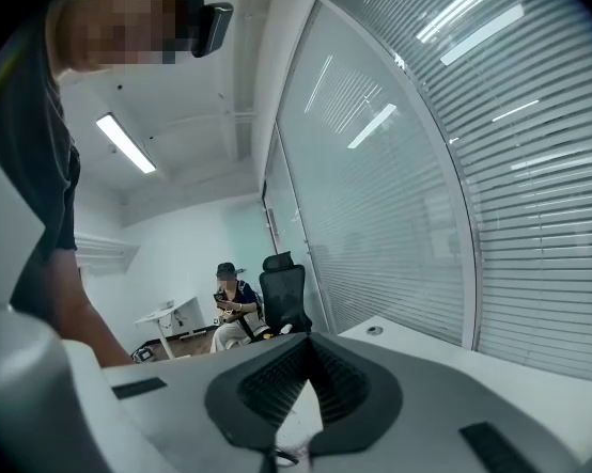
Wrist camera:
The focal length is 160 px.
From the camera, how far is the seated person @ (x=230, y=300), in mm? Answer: 1485 millimeters.
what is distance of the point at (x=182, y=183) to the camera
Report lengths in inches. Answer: It's 118.5 inches away.
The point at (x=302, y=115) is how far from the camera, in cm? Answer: 92.2 centimeters or so.
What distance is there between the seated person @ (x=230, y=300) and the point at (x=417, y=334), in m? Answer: Straight line: 1.551 meters.
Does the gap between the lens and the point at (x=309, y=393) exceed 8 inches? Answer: Yes.
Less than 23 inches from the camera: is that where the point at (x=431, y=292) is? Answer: Yes.
